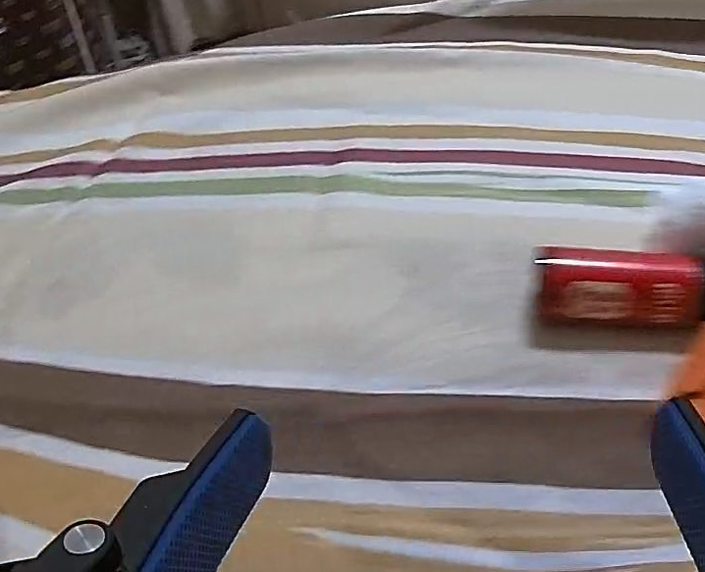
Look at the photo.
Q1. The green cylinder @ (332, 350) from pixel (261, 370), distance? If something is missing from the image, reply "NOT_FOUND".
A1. NOT_FOUND

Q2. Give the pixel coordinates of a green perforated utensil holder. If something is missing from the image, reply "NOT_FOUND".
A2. NOT_FOUND

Q3. What is the Euclidean distance between the red can @ (613, 290) and pixel (189, 364)? If something is missing from the image, reply "NOT_FOUND".
A3. roughly 0.136 m

